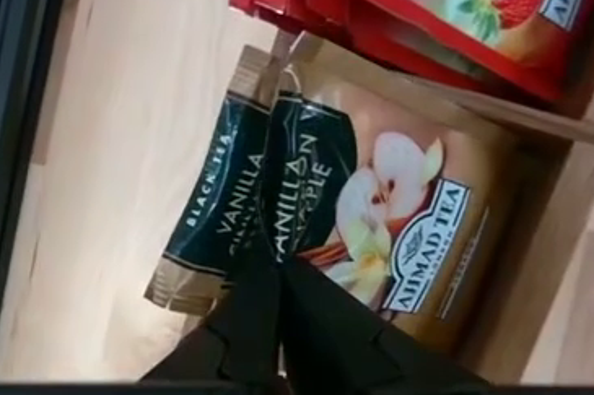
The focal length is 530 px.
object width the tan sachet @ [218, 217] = 1.4 cm
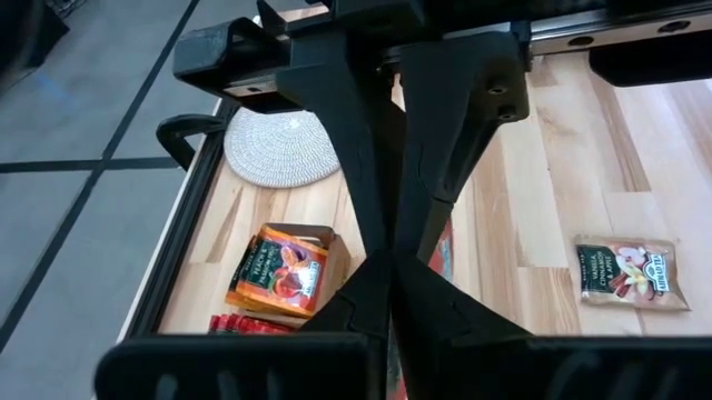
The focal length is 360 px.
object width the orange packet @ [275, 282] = 7.1 cm
